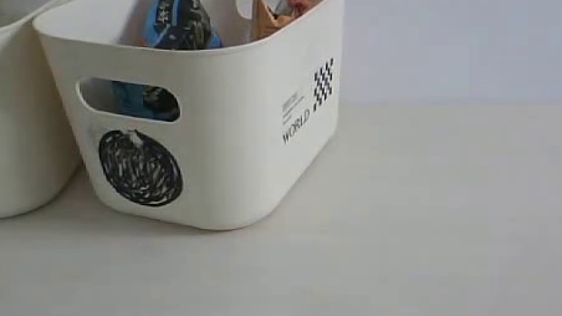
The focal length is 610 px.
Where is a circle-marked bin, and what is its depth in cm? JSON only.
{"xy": [215, 168], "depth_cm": 42.9}
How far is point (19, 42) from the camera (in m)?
0.42
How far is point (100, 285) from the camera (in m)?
0.42
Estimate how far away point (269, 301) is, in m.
0.40
